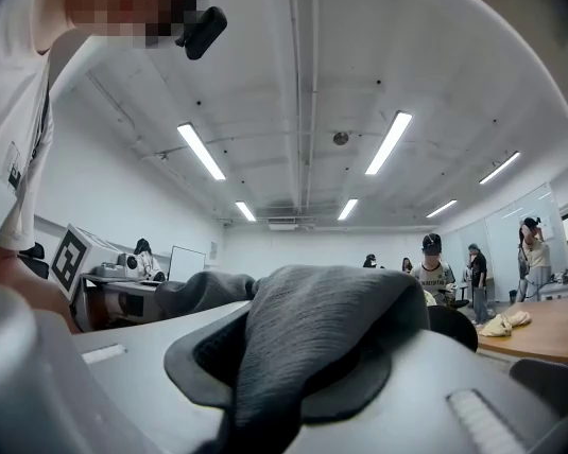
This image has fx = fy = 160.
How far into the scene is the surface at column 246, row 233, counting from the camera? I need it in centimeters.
Approx. 587.3cm

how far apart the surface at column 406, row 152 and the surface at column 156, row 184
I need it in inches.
Approx. 214.8in

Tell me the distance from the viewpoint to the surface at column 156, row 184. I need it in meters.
Approx. 2.748m

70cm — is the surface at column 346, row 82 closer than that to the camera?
No

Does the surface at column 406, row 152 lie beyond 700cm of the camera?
No

